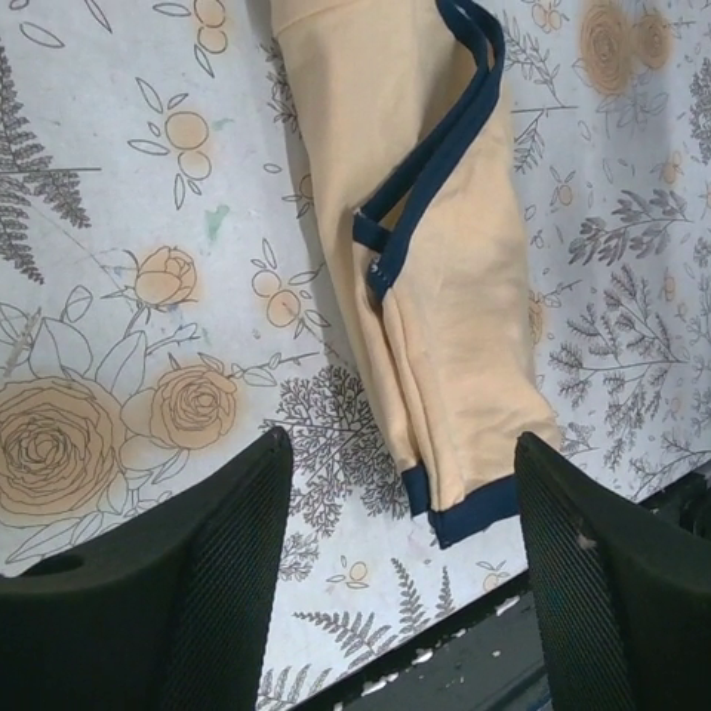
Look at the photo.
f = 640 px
> Quick one: fingertip distance to the cloth at (431, 273)?
around 3.3 in
